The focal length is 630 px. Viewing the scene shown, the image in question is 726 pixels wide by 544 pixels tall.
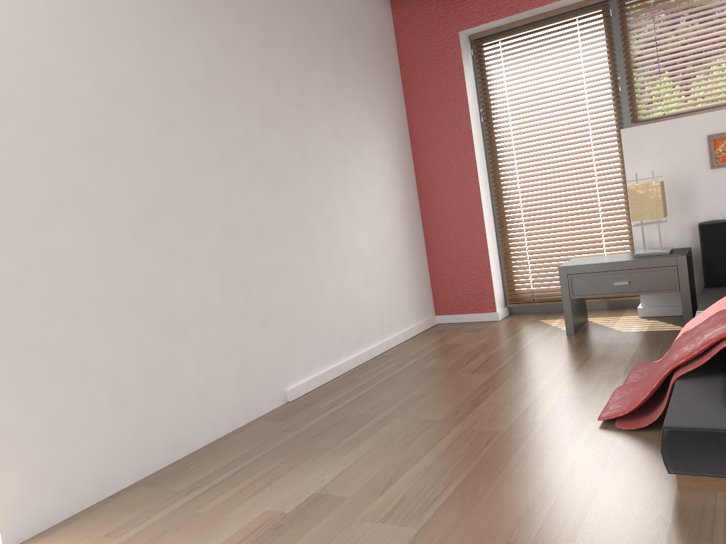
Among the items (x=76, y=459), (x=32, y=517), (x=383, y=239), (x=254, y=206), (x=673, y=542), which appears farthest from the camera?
(x=383, y=239)

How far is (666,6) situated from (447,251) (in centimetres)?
214

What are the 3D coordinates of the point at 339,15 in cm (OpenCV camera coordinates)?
(-15, -166, 407)

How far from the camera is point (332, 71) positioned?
3.94 metres

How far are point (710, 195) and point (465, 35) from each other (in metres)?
2.02

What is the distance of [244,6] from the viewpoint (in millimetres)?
3274

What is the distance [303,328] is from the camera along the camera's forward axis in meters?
3.47

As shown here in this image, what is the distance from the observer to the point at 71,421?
7.43 ft

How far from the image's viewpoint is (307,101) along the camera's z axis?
3685 mm

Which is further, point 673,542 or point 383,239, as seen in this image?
point 383,239

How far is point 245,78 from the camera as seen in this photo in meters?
3.24

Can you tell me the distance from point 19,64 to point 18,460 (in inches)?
53.7

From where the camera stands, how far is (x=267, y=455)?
254cm

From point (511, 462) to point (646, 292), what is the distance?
6.29 feet

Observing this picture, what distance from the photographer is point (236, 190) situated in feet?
10.2

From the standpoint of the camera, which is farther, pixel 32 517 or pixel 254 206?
pixel 254 206

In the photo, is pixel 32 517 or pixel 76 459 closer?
pixel 32 517

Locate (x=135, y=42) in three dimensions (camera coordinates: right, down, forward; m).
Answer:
(-0.96, -0.97, 2.65)

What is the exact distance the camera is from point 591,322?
4.09 metres

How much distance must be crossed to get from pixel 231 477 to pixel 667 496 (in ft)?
4.87

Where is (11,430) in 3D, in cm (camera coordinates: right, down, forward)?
(-116, 52, 208)

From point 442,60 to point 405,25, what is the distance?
415 millimetres

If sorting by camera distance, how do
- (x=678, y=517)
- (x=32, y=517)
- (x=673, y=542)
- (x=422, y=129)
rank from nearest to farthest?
(x=673, y=542), (x=678, y=517), (x=32, y=517), (x=422, y=129)
